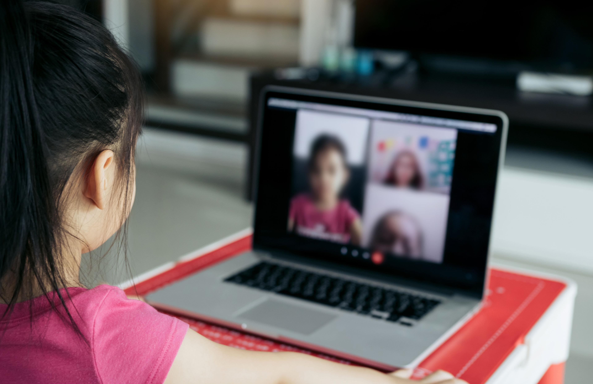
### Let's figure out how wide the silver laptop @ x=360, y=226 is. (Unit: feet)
1.3

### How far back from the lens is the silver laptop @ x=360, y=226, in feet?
4.1

